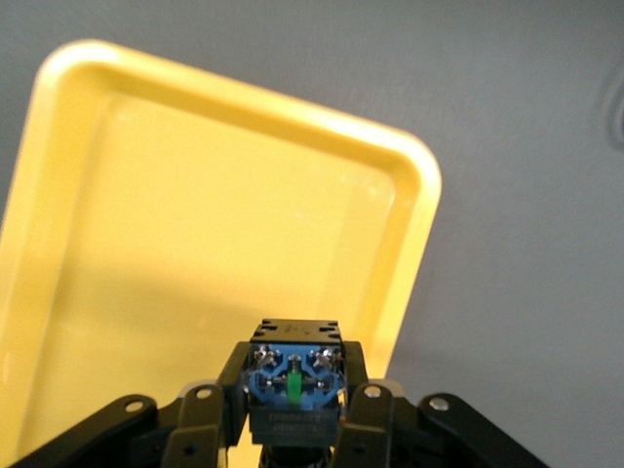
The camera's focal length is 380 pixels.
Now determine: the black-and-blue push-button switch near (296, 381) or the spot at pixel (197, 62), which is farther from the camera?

the spot at pixel (197, 62)

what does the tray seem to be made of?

it looks like it's made of shiny plastic.

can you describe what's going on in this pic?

a shallow yellow tray with rounded corners sits at an angle on a plain grey surface, and it looks empty where it's visible. at the bottom, black gripper arms come into view around a small black and blue part with a bit of green in the middle.

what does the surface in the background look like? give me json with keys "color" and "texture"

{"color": "grey", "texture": "smooth and plain"}

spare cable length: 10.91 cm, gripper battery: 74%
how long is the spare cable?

the spare cable is 10.91 cm long.

